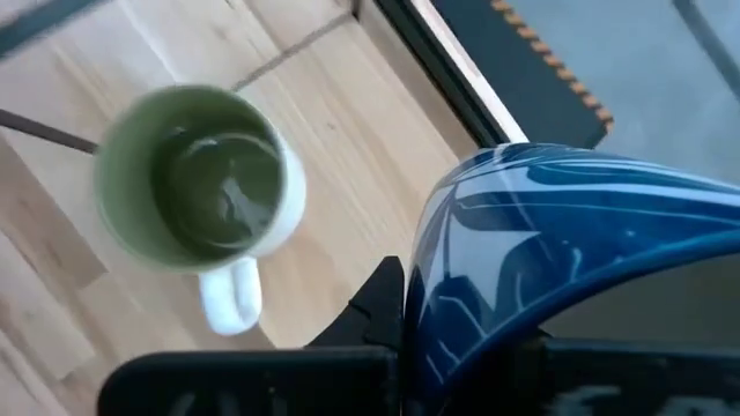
Give the depth of the blue-and-white patterned mug at <544, 266> relative to the camera. Use a full sentence.
From where the picture was taken, the blue-and-white patterned mug at <544, 266> is about 2.4 inches away.
Give the depth of the spot at pixel <61, 376> relative to the camera. Use a full sentence.
From where the picture was taken, the spot at pixel <61, 376> is about 11.6 inches away.
Give the depth of the spot at pixel <578, 37> relative to the camera. Use a full sentence.
From where the picture was taken, the spot at pixel <578, 37> is about 51.9 inches away.
